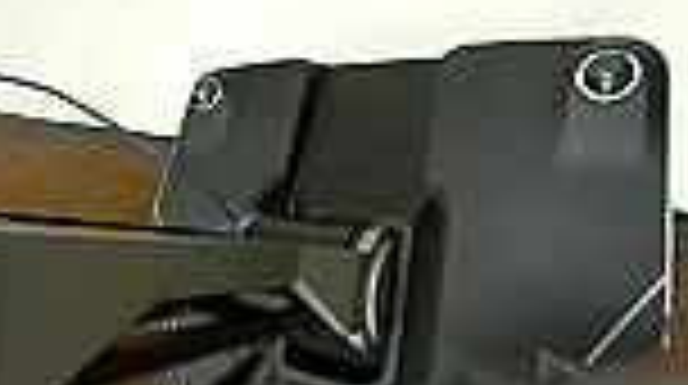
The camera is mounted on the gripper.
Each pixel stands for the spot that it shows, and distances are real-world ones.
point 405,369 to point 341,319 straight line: 10.0 cm
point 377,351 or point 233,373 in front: Point 233,373
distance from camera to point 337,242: 39.8 cm
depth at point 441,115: 46.4 cm
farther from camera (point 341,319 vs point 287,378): Point 287,378
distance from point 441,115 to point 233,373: 39.6 cm
